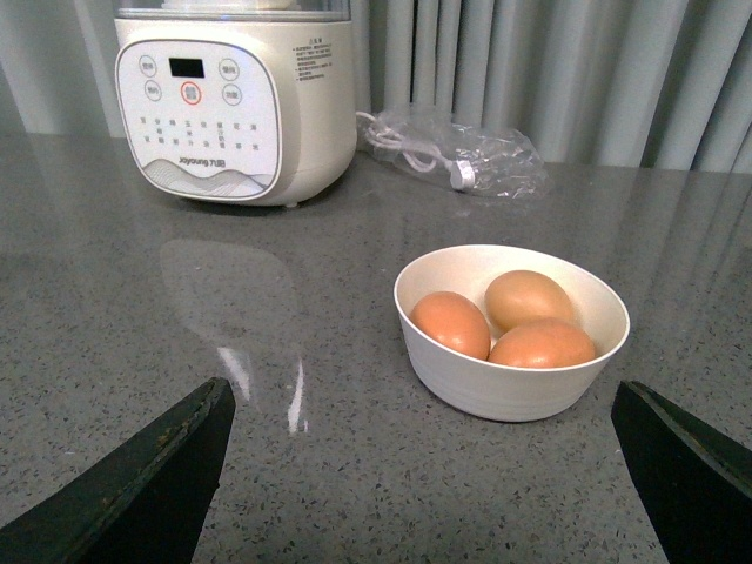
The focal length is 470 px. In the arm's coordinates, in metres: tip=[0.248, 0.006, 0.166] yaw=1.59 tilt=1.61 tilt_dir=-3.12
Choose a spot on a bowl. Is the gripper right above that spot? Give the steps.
Bowl: at (489, 390)
Spot straight below the gripper: below the picture
Error right in the picture ≈ 0.040 m
Error up in the picture ≈ 0.084 m
Picture right, in the arm's axes = (cos(yaw), sin(yaw)) = (cos(1.59), sin(1.59)) = (-0.019, 1.000)
Picture up, in the arm's axes = (-sin(yaw), cos(yaw)) = (-1.000, -0.019)
Move = error right × picture right + error up × picture up = 0.040 × (-0.019, 1.000) + 0.084 × (-1.000, -0.019) = (-0.085, 0.038) m
Goal = tip + move = (0.248, 0.006) + (-0.085, 0.038) = (0.163, 0.044) m
Length of the move = √((-0.085)² + 0.038²) = 0.093 m
Lined up (within 0.02 m)? 0.093 ≥ 0.02, so no
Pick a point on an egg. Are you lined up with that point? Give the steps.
Egg: at (444, 316)
Spot straight below the gripper: below the picture
Error right in the picture ≈ 0.024 m
Error up in the picture ≈ 0.124 m
Picture right, in the arm's axes = (cos(yaw), sin(yaw)) = (cos(1.59), sin(1.59)) = (-0.019, 1.000)
Picture up, in the arm's axes = (-sin(yaw), cos(yaw)) = (-1.000, -0.019)
Move = error right × picture right + error up × picture up = 0.024 × (-0.019, 1.000) + 0.124 × (-1.000, -0.019) = (-0.124, 0.022) m
Goal = tip + move = (0.248, 0.006) + (-0.124, 0.022) = (0.124, 0.028) m
Length of the move = √((-0.124)² + 0.022²) = 0.126 m
Lined up (within 0.02 m)? 0.126 ≥ 0.02, so no
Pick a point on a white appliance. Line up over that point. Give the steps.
White appliance: at (236, 88)
Spot straight below the gripper: below the picture
Error right in the picture ≈ -0.121 m
Error up in the picture ≈ 0.325 m
Picture right, in the arm's axes = (cos(yaw), sin(yaw)) = (cos(1.59), sin(1.59)) = (-0.019, 1.000)
Picture up, in the arm's axes = (-sin(yaw), cos(yaw)) = (-1.000, -0.019)
Move = error right × picture right + error up × picture up = -0.121 × (-0.019, 1.000) + 0.325 × (-1.000, -0.019) = (-0.323, -0.127) m
Goal = tip + move = (0.248, 0.006) + (-0.323, -0.127) = (-0.075, -0.121) m
Length of the move = √((-0.323)² + (-0.127)²) = 0.347 m
Lined up before moving (within 0.02 m)? 0.347 ≥ 0.02, so no
